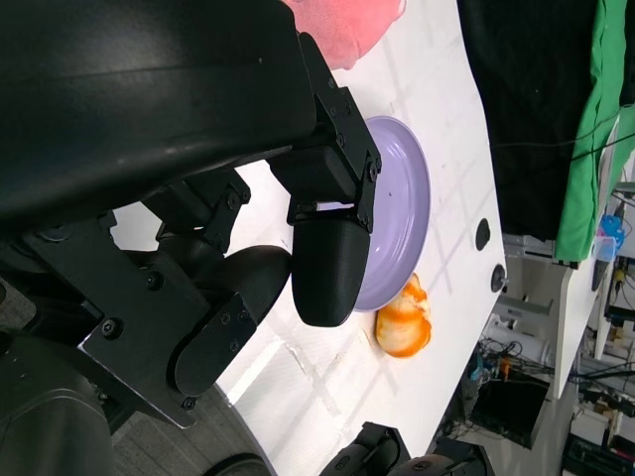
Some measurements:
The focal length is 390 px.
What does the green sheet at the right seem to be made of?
Fabric
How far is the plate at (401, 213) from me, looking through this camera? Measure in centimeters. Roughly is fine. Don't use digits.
Forty-seven centimetres.
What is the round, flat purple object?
A plate
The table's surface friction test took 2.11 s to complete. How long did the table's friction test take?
2.11 s
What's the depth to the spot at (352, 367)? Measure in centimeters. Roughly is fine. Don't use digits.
Forty-five centimetres.
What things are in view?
Black gripper, plate, bread-like item, pink object, table, cloth, cables
